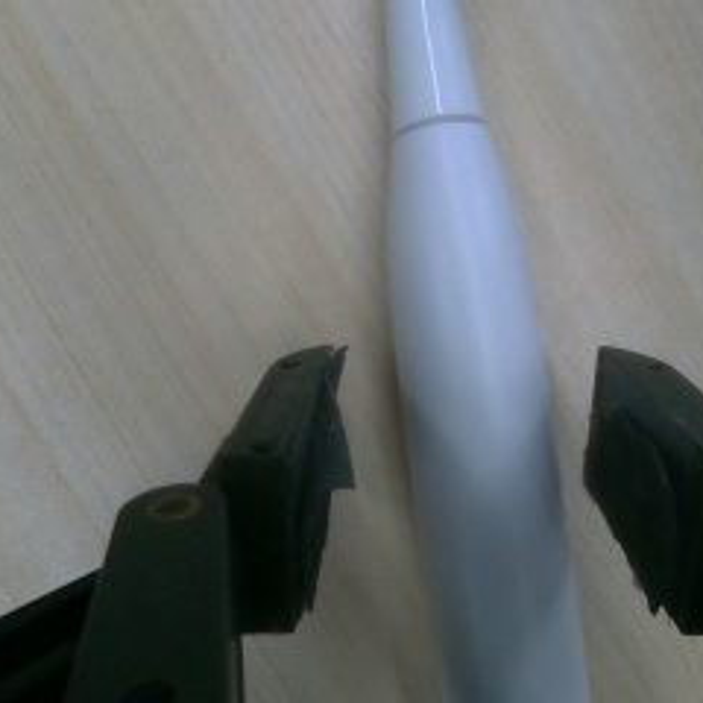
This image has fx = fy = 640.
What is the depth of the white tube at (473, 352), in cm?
10.9
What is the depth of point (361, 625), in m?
0.123
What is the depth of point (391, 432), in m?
0.122
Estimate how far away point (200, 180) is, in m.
0.118
